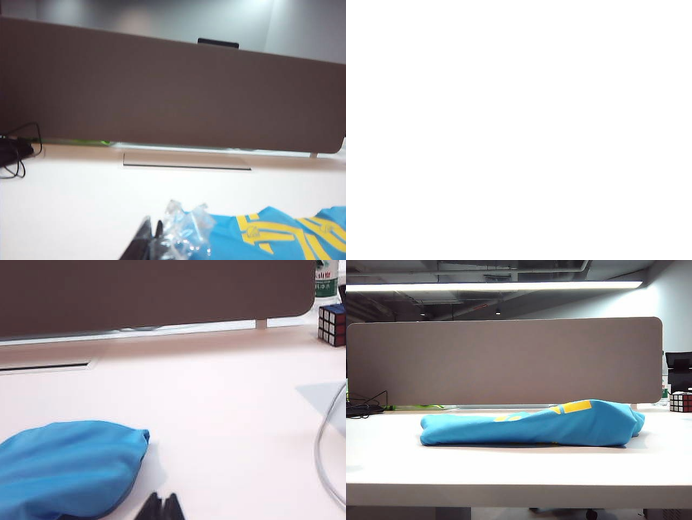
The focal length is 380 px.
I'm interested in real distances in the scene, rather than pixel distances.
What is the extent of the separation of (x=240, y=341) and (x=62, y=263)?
361mm

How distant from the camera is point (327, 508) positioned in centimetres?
32.5

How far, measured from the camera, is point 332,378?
53.6 centimetres

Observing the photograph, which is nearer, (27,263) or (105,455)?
(105,455)

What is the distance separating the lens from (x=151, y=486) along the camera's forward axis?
1.237ft

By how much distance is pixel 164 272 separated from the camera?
2.294 feet

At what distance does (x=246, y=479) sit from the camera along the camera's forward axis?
37.1cm

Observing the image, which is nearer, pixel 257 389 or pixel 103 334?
pixel 257 389

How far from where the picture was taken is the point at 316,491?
0.345m

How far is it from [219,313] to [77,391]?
32.1 centimetres

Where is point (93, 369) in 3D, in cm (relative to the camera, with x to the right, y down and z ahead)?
(-13.5, -3.6, 65.4)

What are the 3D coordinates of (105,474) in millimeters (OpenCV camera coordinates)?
(-58, 73, 340)

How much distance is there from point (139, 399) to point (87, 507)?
231 mm

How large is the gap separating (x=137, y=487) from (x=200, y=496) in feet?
0.209

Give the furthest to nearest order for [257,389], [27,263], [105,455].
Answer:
[27,263], [257,389], [105,455]

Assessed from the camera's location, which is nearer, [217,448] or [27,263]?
[217,448]

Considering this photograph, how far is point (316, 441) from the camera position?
0.410 meters

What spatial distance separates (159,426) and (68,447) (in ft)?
0.398

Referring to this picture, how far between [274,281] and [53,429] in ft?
1.620

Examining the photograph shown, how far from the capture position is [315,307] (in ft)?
2.628

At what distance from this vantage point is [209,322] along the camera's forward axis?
751 millimetres

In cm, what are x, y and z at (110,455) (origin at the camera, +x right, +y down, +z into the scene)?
(-5.7, 5.9, 35.8)

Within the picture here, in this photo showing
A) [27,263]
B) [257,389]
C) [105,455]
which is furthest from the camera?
[27,263]
